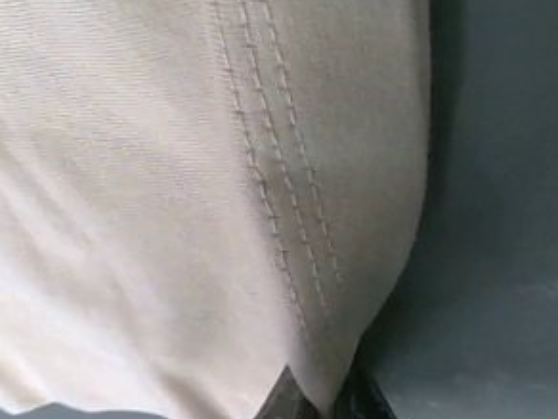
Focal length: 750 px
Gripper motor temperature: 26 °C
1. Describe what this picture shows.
A close-up of light-coloured fabric with rows of stitching, its lower part pinched by dark gripper tips, over a dark grey-blue surface.
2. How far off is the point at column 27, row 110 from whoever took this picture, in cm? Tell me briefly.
About 13.3cm.
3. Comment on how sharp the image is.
It is a little soft and low in resolution, though the stitches can still be made out.
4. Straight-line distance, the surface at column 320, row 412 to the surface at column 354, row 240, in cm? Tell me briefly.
Straight line: 2.6cm.
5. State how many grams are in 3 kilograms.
3,000 grams
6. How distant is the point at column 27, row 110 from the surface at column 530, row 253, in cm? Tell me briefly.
About 8.7cm apart.
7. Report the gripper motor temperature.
26 °C
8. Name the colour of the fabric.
The fabric is beige.
